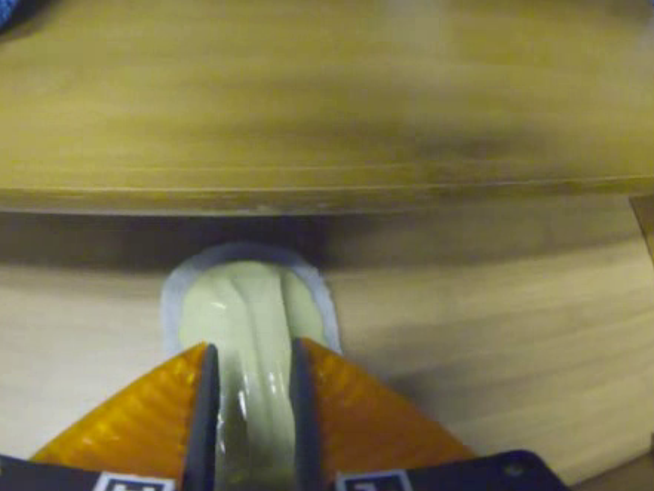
[INFO] the countertop @ (263, 74) camera depth: 0.130 m.
[INFO] estimated 3D distance, pixel (413, 335) to pixel (193, 64): 0.166 m.
[INFO] camera proximity pixel (193, 64) vs pixel (312, 254): Pixel (193, 64).
[INFO] the countertop @ (263, 74)–pixel (312, 254) distance: 0.119 m.
[INFO] 3D distance between pixel (405, 14) and pixel (144, 257): 0.171 m.
[INFO] camera distance pixel (608, 144) minus pixel (73, 462): 0.056 m.
[INFO] Euclidean distance pixel (73, 462) to pixel (608, 144): 0.176 m.
